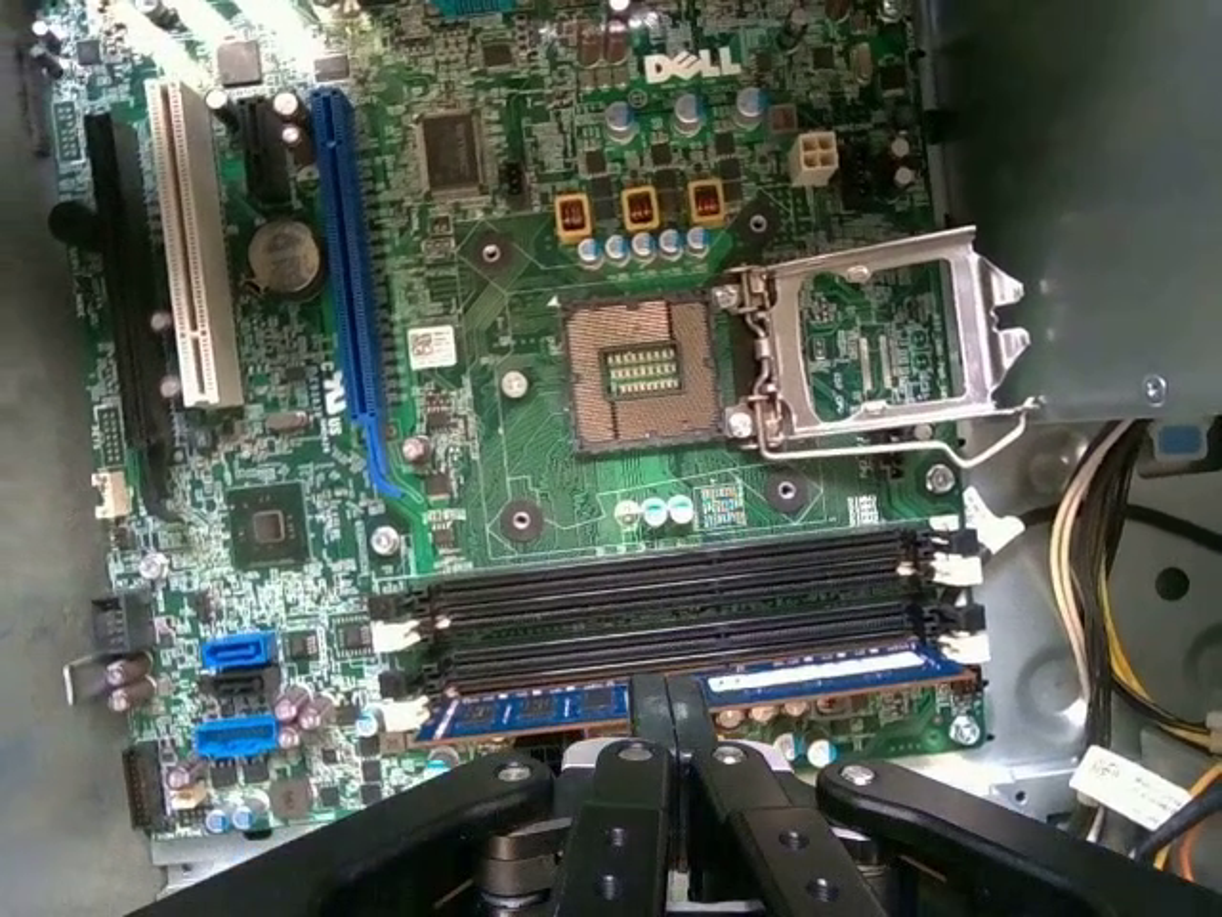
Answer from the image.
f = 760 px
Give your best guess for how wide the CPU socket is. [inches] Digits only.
1.5
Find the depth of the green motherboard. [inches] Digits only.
8.4
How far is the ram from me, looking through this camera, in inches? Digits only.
7.3
